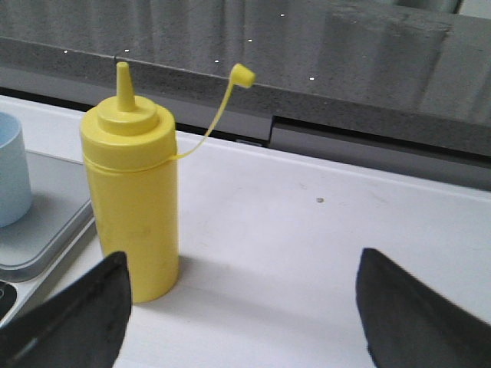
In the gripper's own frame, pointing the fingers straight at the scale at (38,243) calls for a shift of 7 inches left and 4 inches down.
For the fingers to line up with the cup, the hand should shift 8 inches left.
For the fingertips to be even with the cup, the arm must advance 8 inches.
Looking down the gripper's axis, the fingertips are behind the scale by 7 inches.
